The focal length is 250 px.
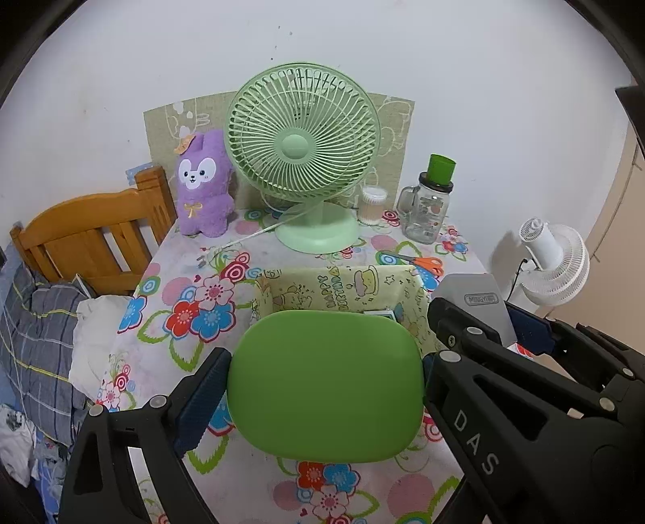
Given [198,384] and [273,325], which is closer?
[198,384]

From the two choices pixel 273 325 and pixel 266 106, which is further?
pixel 266 106

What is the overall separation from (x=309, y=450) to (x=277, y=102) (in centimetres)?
32.5

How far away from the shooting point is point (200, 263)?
422mm

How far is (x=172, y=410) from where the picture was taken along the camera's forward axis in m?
0.06

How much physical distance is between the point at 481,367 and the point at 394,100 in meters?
0.54

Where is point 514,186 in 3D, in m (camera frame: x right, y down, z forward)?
(0.571, -0.289, 0.546)

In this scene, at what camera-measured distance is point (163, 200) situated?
0.47 metres

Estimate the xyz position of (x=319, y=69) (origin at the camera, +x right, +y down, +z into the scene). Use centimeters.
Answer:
(-0.8, -25.0, 21.1)

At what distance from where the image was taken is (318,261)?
0.44m

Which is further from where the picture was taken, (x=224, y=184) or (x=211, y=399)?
(x=224, y=184)

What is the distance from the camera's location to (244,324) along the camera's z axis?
0.34 metres

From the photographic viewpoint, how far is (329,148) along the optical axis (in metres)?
0.28

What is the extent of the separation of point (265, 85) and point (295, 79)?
3.8 cm

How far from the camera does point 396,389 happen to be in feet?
0.32

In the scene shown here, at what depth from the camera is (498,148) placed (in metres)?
0.47

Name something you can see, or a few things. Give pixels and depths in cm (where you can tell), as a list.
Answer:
- flat green rounded case (325,385): 9.9 cm
- green desk fan (304,161): 29.2 cm
- remote (381,313)
- purple plush (202,186): 41.2 cm
- flowered table (190,290): 37.5 cm
- cotton-swab jar (373,206): 50.0 cm

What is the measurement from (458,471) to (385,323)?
0.861 feet
